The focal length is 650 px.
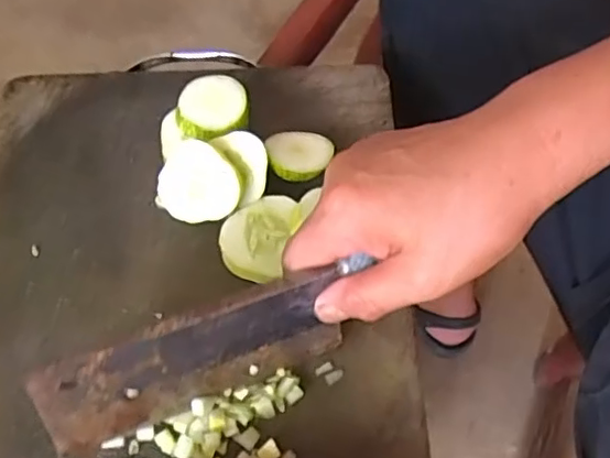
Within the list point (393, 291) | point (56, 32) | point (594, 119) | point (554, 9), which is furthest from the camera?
point (56, 32)

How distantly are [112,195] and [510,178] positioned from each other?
0.263 metres

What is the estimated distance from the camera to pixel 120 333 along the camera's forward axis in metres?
0.375

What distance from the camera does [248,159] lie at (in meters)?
0.402

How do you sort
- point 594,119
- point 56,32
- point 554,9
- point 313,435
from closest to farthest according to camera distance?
point 594,119 < point 313,435 < point 554,9 < point 56,32

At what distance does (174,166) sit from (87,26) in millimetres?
697

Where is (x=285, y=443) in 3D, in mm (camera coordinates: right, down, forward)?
(-10, 114, 347)

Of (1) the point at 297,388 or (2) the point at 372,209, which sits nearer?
(2) the point at 372,209

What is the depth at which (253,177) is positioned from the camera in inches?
15.88

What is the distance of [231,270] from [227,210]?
38 millimetres

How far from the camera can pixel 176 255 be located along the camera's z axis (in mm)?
400

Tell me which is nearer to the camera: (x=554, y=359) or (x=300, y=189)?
(x=300, y=189)

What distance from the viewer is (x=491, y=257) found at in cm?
27.1

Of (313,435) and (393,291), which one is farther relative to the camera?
(313,435)

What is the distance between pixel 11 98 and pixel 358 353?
12.02 inches

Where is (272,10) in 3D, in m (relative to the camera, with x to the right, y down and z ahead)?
(-0.053, -0.353, 1.052)

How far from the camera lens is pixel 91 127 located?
44.8cm

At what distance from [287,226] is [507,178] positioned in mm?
165

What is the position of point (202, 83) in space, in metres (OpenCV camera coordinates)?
(-0.067, -0.095, 0.423)

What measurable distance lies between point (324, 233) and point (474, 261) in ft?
0.210

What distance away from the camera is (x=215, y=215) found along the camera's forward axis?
1.322 ft

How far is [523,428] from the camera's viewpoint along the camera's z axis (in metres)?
0.753

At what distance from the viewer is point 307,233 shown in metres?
0.290
